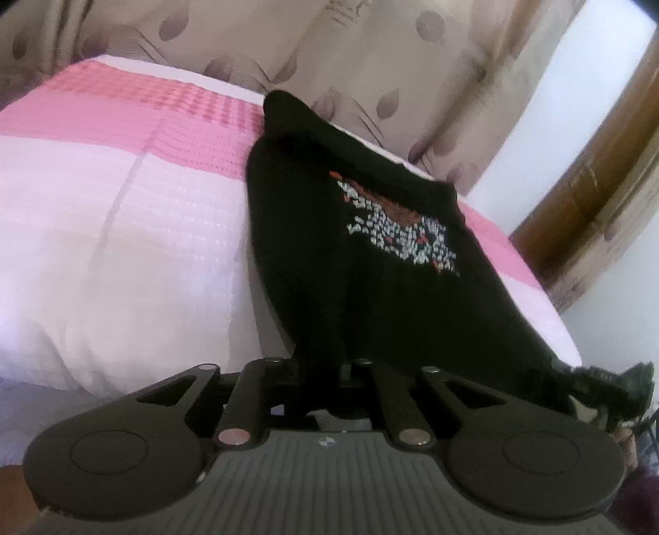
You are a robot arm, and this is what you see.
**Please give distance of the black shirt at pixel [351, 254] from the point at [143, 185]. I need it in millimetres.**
199 millimetres

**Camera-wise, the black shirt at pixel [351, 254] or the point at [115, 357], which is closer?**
the point at [115, 357]

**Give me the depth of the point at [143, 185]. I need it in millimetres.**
217 millimetres

